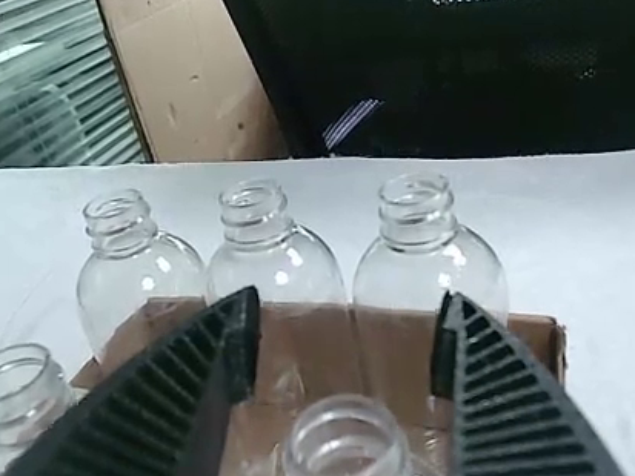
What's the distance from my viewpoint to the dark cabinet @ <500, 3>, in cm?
around 50.8 centimeters
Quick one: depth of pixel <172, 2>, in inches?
around 43.4 inches
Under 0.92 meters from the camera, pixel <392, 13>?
yes
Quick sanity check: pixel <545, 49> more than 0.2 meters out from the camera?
yes
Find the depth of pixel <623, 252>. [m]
around 0.349 meters
